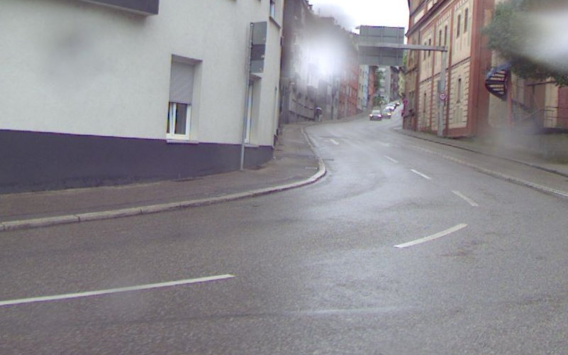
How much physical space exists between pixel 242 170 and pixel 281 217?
692cm

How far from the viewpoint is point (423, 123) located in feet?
211

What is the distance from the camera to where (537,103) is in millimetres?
46150

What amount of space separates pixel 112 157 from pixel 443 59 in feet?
147

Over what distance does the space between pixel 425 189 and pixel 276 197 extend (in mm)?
3961

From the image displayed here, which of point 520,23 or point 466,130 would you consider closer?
point 520,23

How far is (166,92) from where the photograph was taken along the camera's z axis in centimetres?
1659

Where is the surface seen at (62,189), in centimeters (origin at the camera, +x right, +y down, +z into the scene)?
(-440, 25, 1350)

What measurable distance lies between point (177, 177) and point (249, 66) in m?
5.43

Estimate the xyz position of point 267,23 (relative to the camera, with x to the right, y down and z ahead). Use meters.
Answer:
(-0.55, -4.69, 21.82)

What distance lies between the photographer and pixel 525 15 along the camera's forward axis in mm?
31957

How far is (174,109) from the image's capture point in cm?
1774

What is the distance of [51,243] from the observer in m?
14.2

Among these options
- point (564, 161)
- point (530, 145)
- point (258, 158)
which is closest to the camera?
point (258, 158)

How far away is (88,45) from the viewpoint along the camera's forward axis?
14.5m

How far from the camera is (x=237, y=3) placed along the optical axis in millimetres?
19080

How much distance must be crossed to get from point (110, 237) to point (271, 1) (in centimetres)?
1145

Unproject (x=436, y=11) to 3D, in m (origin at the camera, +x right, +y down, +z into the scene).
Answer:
(12.82, -13.67, 60.39)

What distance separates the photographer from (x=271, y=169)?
1906cm

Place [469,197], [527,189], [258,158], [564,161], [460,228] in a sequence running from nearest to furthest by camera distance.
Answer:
[460,228]
[469,197]
[527,189]
[258,158]
[564,161]

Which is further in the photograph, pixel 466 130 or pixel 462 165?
pixel 466 130

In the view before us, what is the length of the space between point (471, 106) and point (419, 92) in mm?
19048

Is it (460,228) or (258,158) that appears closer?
(460,228)
